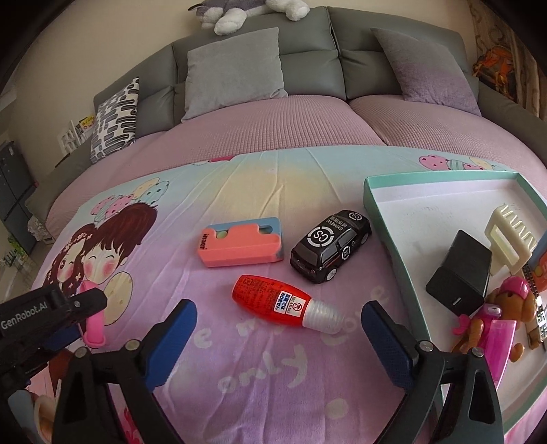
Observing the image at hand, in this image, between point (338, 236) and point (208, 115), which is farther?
point (208, 115)

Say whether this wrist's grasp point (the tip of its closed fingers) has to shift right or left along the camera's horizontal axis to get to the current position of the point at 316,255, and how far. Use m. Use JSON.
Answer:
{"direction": "right", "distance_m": 0.024}

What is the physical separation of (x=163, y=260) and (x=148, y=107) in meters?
1.041

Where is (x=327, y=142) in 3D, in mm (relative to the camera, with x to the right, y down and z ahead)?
(89, -176, 338)

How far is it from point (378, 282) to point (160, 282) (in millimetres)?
184

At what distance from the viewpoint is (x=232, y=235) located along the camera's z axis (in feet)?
0.550

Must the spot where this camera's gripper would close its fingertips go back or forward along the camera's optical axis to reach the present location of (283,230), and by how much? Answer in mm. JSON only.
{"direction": "forward", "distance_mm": 57}

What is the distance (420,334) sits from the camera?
92 mm

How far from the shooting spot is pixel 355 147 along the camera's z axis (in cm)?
27.4

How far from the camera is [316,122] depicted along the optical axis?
38.8 centimetres

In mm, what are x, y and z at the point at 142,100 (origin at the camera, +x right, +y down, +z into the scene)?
(-706, -738, 748)

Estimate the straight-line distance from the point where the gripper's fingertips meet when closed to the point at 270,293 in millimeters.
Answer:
6

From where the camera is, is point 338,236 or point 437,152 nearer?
point 338,236

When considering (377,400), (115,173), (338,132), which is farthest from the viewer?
(115,173)

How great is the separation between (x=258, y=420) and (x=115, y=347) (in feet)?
0.464

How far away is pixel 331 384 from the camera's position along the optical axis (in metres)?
0.101

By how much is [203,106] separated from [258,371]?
0.799 m

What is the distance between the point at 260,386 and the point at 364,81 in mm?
946

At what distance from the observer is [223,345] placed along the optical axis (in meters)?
0.129

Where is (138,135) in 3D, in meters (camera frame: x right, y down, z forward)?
(-0.707, -0.540, 0.804)

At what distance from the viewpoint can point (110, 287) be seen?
0.177 meters

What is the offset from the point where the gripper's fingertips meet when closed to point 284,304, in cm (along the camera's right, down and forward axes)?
(0.3, 0.2, -0.4)

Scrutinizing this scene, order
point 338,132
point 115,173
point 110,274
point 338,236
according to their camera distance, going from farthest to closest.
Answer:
point 115,173 → point 338,132 → point 110,274 → point 338,236

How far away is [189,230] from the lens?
0.684ft

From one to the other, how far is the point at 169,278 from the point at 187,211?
0.091 metres

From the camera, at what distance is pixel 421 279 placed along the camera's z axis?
0.127 meters

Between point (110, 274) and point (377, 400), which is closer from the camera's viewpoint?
point (377, 400)
